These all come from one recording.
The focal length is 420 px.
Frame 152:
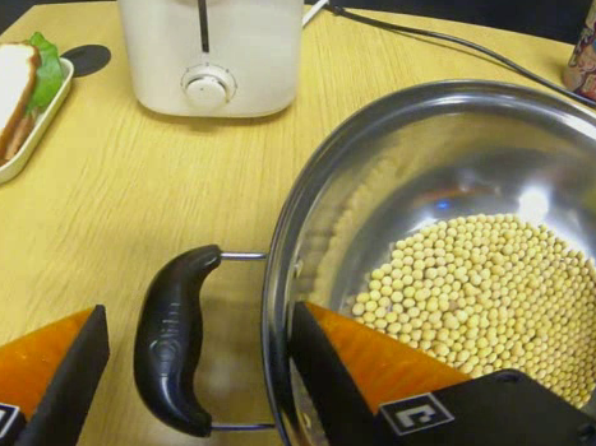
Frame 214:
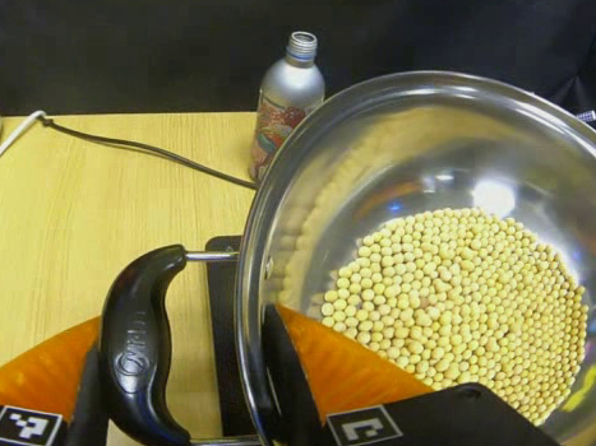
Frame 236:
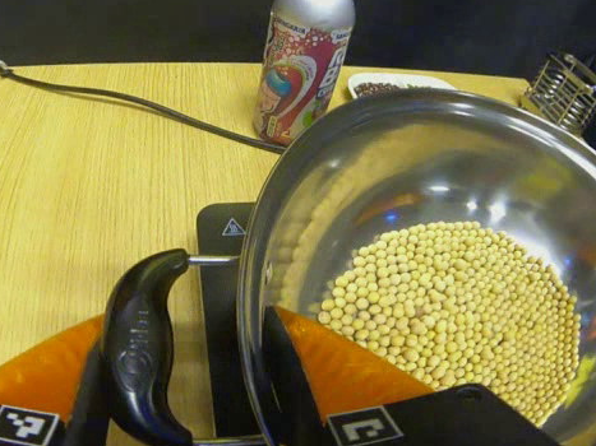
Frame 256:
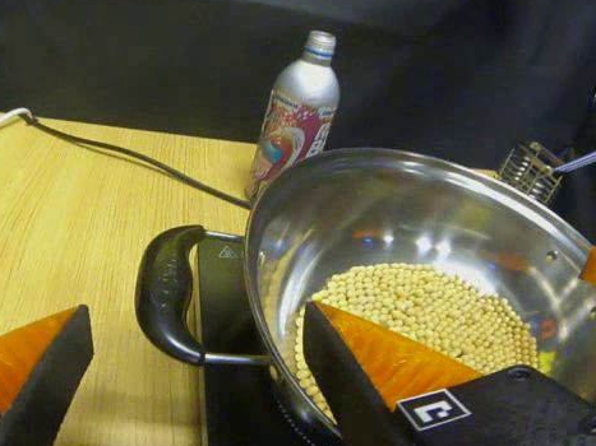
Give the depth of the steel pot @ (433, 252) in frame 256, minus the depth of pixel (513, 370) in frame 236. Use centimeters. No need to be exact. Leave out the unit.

12

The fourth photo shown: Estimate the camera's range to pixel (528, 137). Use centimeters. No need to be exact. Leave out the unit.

77

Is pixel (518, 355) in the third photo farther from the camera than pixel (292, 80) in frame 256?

no

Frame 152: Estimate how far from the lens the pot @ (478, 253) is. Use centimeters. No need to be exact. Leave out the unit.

23

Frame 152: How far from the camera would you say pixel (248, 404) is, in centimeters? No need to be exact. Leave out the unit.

18

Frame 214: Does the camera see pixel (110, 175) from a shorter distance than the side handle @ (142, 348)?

no

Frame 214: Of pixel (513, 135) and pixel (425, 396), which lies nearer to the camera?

pixel (425, 396)

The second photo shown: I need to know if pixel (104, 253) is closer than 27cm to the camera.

no

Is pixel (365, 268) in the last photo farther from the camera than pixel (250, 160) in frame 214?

no

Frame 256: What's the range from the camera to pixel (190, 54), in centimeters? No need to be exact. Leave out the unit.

51

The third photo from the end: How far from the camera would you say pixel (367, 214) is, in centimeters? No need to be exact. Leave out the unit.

24

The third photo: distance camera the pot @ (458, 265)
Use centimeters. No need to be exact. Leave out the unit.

24

